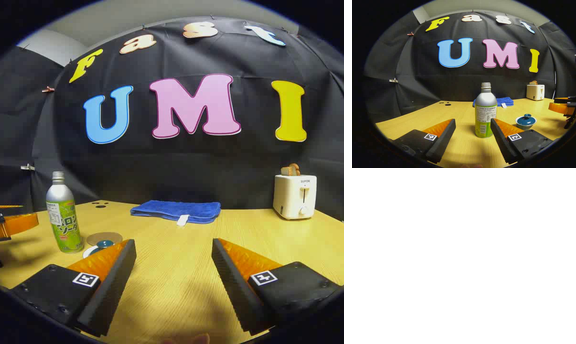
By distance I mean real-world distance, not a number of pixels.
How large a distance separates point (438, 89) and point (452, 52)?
0.378 m

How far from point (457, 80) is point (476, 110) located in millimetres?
427

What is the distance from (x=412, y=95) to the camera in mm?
656

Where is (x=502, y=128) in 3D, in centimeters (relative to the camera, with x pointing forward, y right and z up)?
(8.1, 5.4, -7.7)

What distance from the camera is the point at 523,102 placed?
43.7cm

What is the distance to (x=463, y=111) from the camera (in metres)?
0.430

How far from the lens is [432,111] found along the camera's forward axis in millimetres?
428

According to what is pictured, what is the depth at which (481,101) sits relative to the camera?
0.185 metres

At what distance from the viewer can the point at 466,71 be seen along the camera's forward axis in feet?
1.894

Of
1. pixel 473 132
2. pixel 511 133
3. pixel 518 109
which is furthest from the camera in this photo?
pixel 518 109

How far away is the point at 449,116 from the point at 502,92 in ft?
1.493

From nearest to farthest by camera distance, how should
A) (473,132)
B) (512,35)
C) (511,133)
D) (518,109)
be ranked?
(511,133)
(473,132)
(518,109)
(512,35)

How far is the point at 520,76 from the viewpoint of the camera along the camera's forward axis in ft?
1.697

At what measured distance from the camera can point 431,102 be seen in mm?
658

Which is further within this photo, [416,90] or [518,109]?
[416,90]

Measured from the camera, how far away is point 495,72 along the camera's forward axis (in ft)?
1.796

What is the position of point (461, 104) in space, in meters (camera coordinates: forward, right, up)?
(0.563, -0.022, -0.183)

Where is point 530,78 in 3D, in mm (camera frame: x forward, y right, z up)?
(502, 636, 66)

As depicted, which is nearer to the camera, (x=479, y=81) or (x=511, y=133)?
(x=511, y=133)

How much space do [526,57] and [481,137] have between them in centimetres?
79.5

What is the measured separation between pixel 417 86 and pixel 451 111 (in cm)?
47.4

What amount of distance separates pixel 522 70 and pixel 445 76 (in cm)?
68.7
